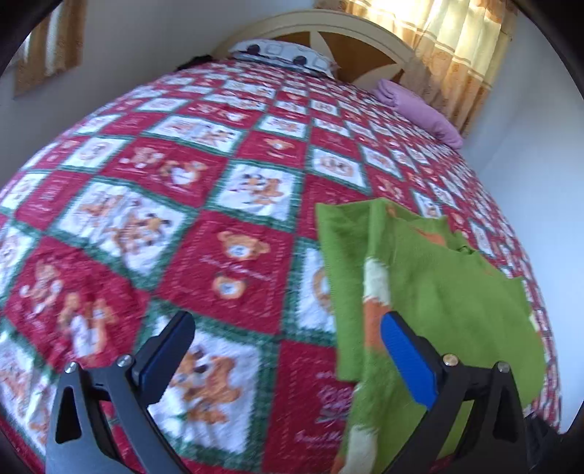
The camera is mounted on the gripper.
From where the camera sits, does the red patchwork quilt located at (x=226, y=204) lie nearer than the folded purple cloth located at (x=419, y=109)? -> Yes
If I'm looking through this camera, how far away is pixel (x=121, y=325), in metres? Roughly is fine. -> Looks like 0.11 metres.
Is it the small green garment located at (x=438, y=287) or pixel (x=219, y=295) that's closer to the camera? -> Pixel (x=219, y=295), it seems.
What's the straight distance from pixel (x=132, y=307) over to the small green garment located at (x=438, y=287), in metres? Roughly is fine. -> Best guess: 0.27 metres.
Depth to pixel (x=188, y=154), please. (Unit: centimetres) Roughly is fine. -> Close to 24 centimetres.
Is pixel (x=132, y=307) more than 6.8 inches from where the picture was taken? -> No
